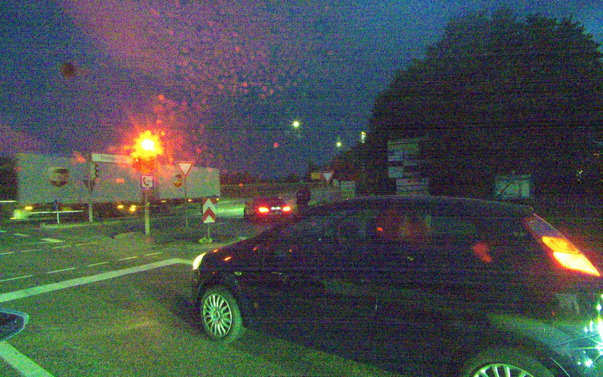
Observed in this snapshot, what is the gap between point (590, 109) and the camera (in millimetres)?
16029

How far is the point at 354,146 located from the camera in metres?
27.4

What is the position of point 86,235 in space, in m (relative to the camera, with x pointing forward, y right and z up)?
(12.38, -8.66, -1.58)

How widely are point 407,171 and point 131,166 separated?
22182 millimetres

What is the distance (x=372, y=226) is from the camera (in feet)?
7.94

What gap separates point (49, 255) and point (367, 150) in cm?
2226

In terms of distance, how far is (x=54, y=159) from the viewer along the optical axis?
1917 centimetres

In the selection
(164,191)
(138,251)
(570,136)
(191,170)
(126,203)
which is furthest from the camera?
(164,191)

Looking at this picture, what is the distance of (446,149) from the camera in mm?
21815

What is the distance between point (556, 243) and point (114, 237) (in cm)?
1290

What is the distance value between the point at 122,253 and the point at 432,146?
763 inches

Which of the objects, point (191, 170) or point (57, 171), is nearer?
point (191, 170)

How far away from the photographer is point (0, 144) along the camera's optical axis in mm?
17205

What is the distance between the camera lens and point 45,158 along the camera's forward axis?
18747mm

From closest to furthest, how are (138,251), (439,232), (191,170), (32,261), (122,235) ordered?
(439,232), (32,261), (138,251), (122,235), (191,170)

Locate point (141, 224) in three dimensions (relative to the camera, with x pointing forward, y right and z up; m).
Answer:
(16.34, -8.49, -1.54)

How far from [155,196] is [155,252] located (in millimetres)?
19886

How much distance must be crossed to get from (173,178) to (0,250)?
1859 cm

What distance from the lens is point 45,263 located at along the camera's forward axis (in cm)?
702

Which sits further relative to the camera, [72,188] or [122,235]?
[72,188]

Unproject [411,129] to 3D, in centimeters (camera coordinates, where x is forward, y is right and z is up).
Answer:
(2462, 874, 495)

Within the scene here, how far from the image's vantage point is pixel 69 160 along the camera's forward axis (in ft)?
65.3

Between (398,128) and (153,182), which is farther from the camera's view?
(398,128)
